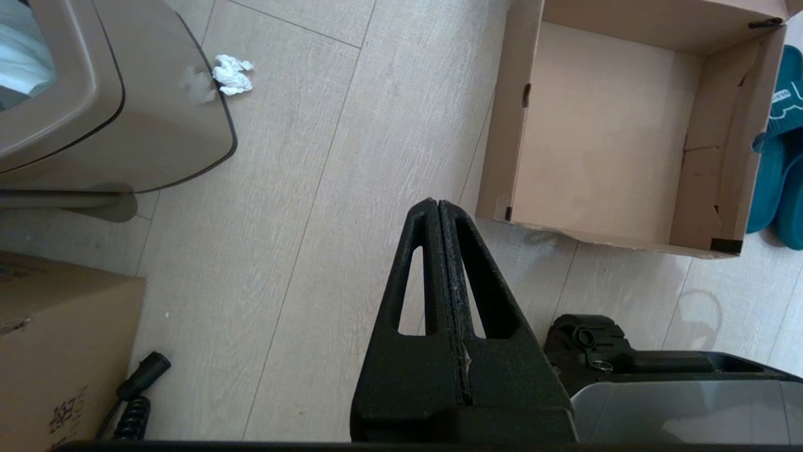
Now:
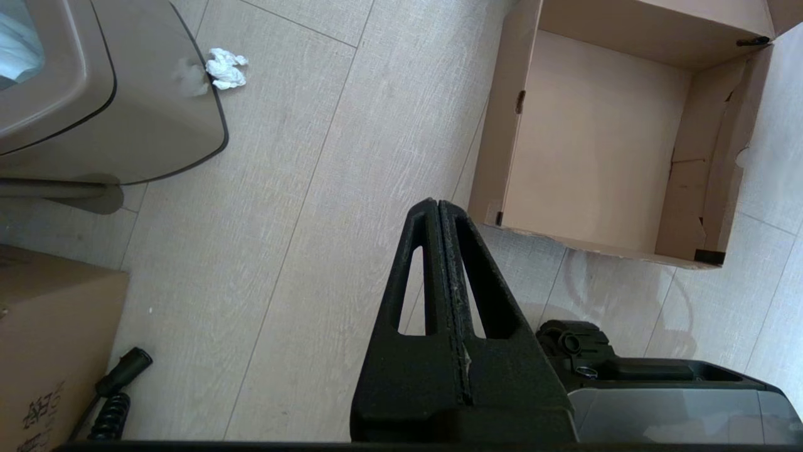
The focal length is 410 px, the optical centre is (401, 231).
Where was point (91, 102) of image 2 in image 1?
[101, 113]
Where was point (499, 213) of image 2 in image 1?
[508, 208]
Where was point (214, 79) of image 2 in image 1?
[221, 85]
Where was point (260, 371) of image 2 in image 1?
[276, 373]
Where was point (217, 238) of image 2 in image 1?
[229, 242]
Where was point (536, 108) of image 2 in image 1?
[543, 103]
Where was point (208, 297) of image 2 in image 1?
[223, 301]
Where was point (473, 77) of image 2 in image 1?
[478, 72]
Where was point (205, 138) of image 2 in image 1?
[214, 144]
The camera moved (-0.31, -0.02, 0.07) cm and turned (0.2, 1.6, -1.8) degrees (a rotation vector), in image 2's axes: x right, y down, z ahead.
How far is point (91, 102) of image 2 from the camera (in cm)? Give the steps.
Same point in image 1: (101, 113)
Lens distortion: small
Corrected for the turn = (101, 113) rotated by (-0.2, -1.6, 1.8) degrees = (87, 102)
Disparity in x = 87 − 91 = -4 px, too small to triangulate
Estimated depth ≈ 27.7 cm
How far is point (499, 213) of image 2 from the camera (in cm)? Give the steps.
Same point in image 1: (508, 208)
Lens distortion: small
Corrected for the turn = (508, 208) rotated by (-0.2, -1.6, 1.8) degrees = (496, 213)
Disparity in x = 496 − 499 = -3 px, too small to triangulate
Estimated depth ≈ 52.7 cm
